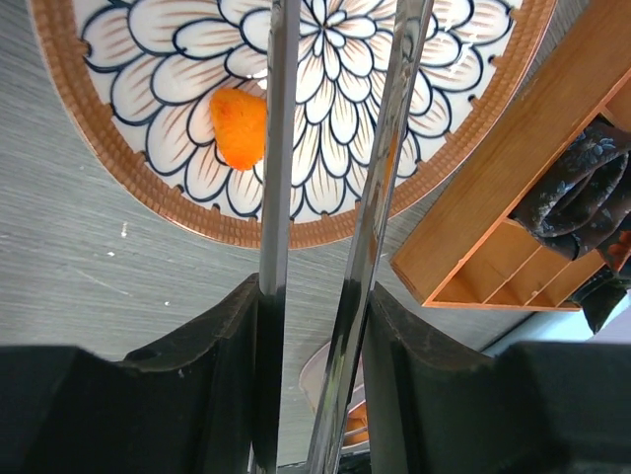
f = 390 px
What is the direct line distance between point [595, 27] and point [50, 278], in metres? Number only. 0.341
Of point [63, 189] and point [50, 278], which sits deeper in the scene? point [50, 278]
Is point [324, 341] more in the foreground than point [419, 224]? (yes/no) no
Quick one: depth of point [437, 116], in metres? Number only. 0.207
